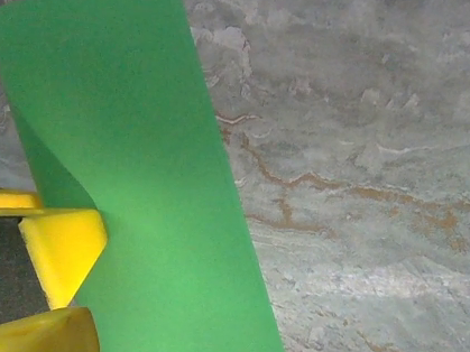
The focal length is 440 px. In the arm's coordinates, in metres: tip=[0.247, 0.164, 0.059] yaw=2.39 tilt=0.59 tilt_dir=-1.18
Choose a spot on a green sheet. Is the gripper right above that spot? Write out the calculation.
Green sheet: pixel (97, 56)
Going straight down, the gripper lands at: (379, 251)
Error right in the image ≈ -0.118 m
Error up in the image ≈ 0.060 m
Image right, in the arm's axes = (cos(yaw), sin(yaw)) = (cos(2.39), sin(2.39)) = (-0.731, 0.683)
Image up, in the arm's axes = (-sin(yaw), cos(yaw)) = (-0.683, -0.731)
Move = error right · image right + error up · image up = -0.118 · (-0.731, 0.683) + 0.060 · (-0.683, -0.731) = (0.045, -0.124) m
New position = tip + move = (0.247, 0.164) + (0.045, -0.124) = (0.292, 0.040) m
Length of the move = √(0.045² + (-0.124)²) = 0.132 m
Lined up (within 0.02 m)? 0.132 ≥ 0.02, so no
